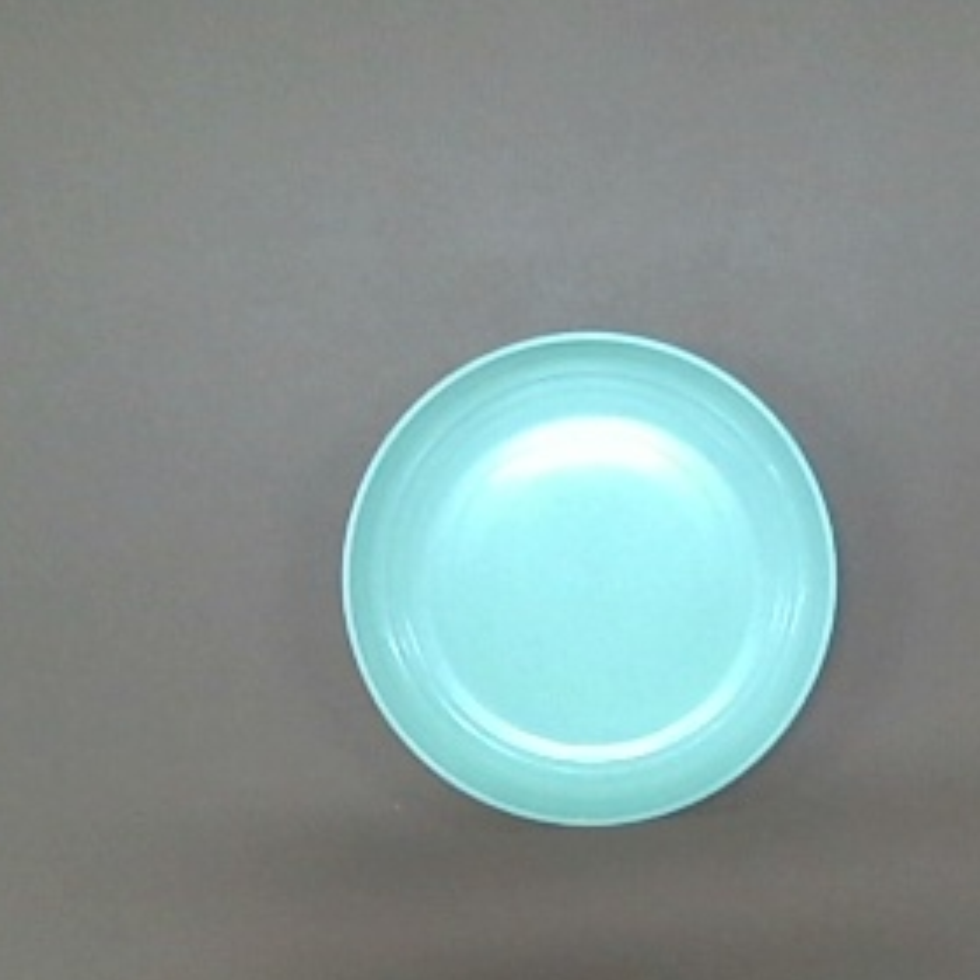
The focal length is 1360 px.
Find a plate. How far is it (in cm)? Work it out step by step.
Position in the image: (586, 558)
Edge pixels: (344, 579), (834, 579)
Apparent span = 834 - 344 = 490 px
Actual span ≈ 19.6 cm
Depth = focal length * actual span / apparent span = 1360 * 19.6 / 490 = 54.4 cm
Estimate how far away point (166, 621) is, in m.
0.572
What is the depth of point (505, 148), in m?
0.543
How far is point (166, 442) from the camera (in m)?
0.562
